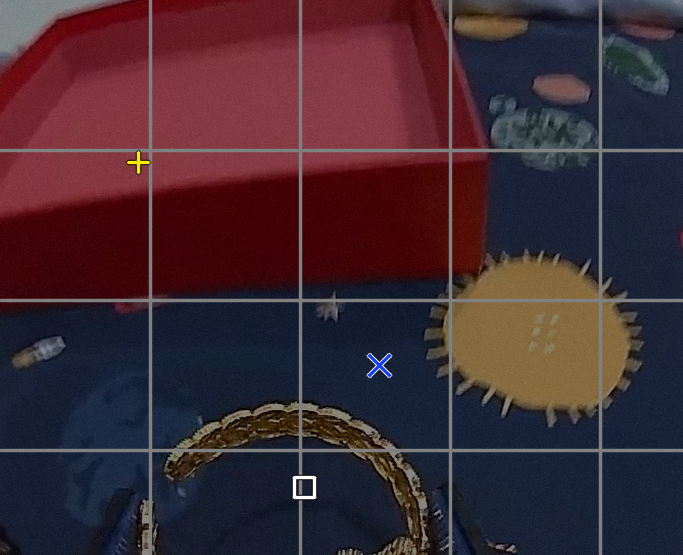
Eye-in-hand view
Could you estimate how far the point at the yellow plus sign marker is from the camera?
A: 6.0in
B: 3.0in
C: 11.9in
C
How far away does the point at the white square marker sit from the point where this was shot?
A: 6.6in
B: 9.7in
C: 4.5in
A
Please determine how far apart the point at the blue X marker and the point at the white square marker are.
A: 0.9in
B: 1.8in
B
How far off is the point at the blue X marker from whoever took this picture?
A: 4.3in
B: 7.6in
B
